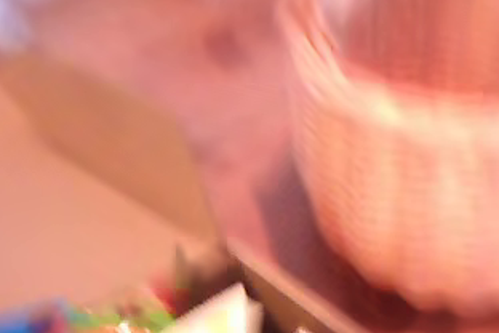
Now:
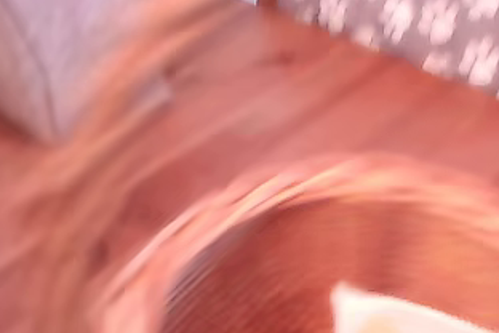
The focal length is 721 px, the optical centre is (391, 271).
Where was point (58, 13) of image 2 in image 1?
out of view
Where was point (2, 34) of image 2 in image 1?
out of view
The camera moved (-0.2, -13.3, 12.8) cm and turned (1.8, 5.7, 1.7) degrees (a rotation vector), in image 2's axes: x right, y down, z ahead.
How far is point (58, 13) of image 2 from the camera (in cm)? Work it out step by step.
Match in image 1: out of view, so can't triangulate
Depth ≈ 44.8 cm
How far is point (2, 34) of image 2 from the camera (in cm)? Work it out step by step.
Match in image 1: out of view, so can't triangulate
Depth ≈ 44.7 cm
